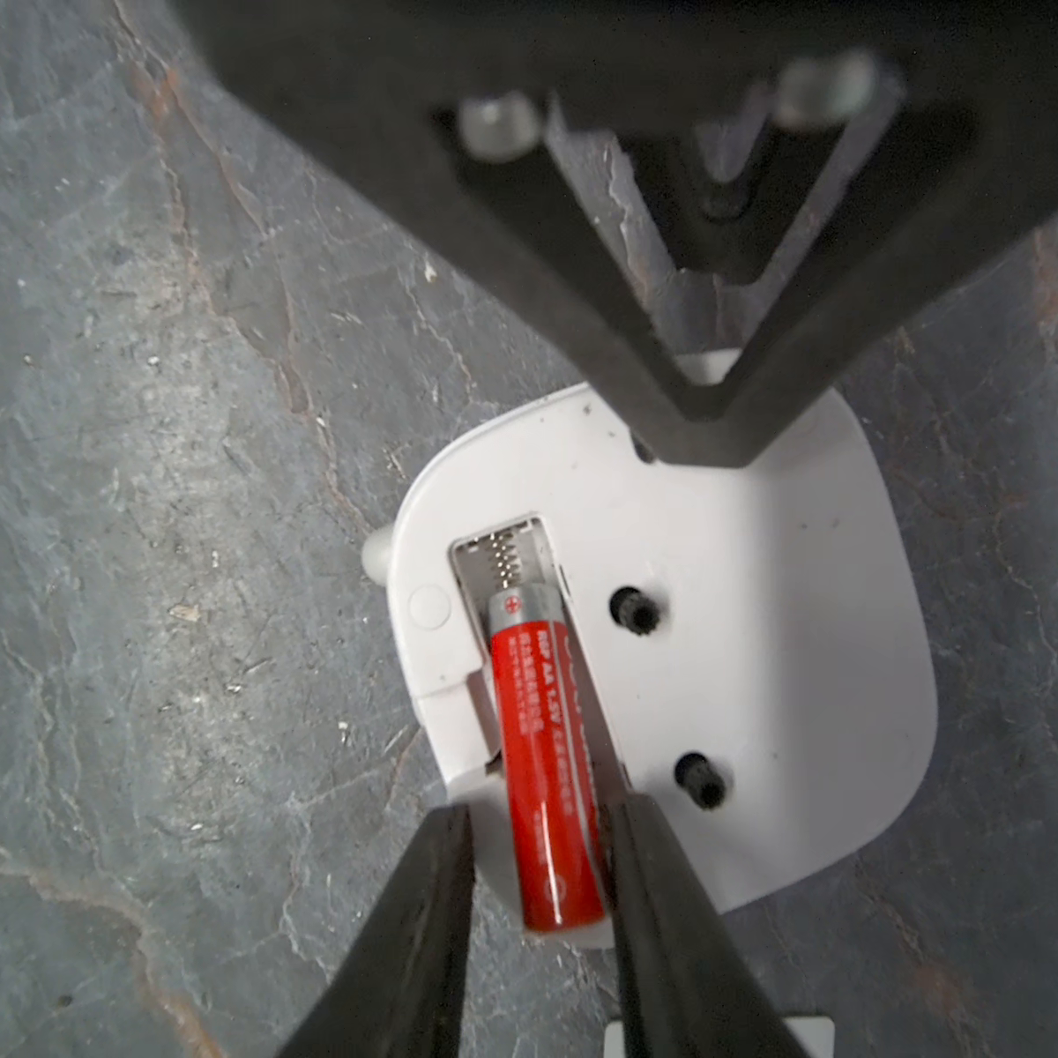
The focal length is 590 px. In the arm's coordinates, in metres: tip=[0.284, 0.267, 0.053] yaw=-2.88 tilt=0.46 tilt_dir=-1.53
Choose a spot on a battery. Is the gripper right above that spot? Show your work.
Battery: pixel (547, 758)
Where the gripper would land: (546, 850)
Error right in the picture ≈ 0.000 m
Error up in the picture ≈ 0.013 m
Picture right, in the arm's axes = (cos(yaw), sin(yaw)) = (cos(-2.88), sin(-2.88)) = (-0.966, -0.259)
Picture up, in the arm's axes = (-sin(yaw), cos(yaw)) = (0.259, -0.966)
Move = error right * picture right + error up * picture up = 0.000 * (-0.966, -0.259) + 0.013 * (0.259, -0.966) = (0.003, -0.013) m
New position = tip + move = (0.284, 0.267) + (0.003, -0.013) = (0.287, 0.254) m
Distance to move = sqrt(0.003^2 + (-0.013)^2) = 0.013 m
Lined up (within 0.02 m)? 0.013 < 0.02, so yes
